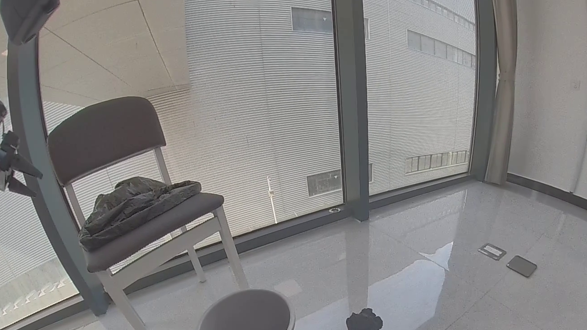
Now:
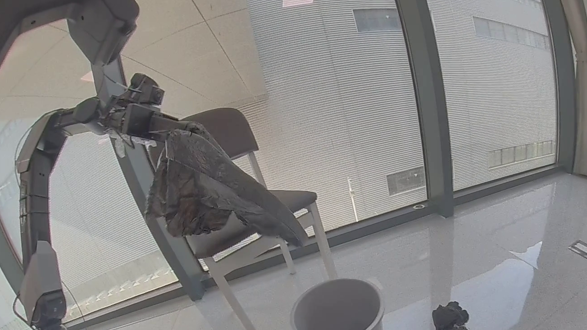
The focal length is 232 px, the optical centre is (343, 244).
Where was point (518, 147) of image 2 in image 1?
[434, 156]
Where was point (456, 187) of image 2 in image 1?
[372, 191]
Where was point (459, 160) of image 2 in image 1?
[376, 165]
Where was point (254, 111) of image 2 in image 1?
[174, 101]
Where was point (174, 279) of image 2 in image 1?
[74, 291]
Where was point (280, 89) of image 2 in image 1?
[199, 79]
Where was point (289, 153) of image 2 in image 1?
[202, 150]
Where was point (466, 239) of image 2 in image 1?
[380, 242]
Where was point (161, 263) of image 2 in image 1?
[62, 272]
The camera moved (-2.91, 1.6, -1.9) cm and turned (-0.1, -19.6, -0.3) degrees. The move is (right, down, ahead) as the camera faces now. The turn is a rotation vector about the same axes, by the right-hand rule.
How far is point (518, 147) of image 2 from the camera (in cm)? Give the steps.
Same point in image 1: (434, 156)
Lens distortion: too large to triangulate
Estimated depth ≈ 140.0 cm
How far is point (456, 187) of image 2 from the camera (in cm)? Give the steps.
Same point in image 1: (372, 191)
Lens distortion: too large to triangulate
Estimated depth ≈ 140.8 cm
